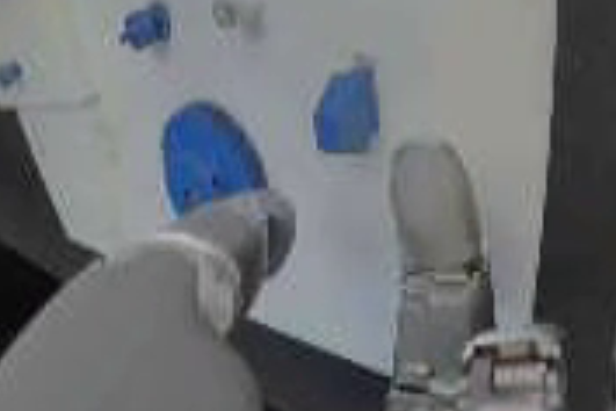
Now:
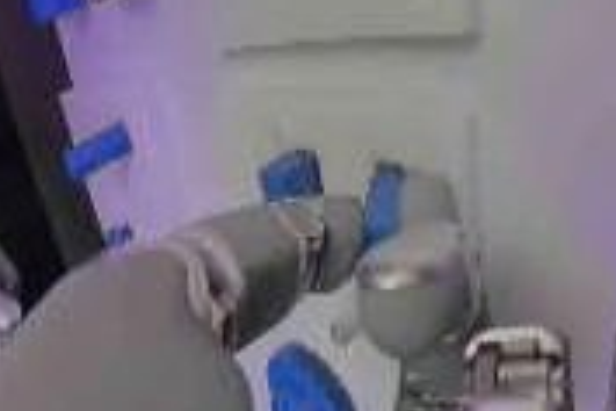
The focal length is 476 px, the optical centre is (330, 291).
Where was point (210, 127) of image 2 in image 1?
out of view
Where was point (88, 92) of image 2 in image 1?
out of view
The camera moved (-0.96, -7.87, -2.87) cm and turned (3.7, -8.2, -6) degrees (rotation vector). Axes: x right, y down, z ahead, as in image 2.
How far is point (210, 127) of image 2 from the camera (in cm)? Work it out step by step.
Same point in image 1: out of view, so can't triangulate
Depth: about 20.0 cm
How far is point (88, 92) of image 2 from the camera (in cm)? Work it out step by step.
Same point in image 1: out of view, so can't triangulate
Depth: about 27.0 cm
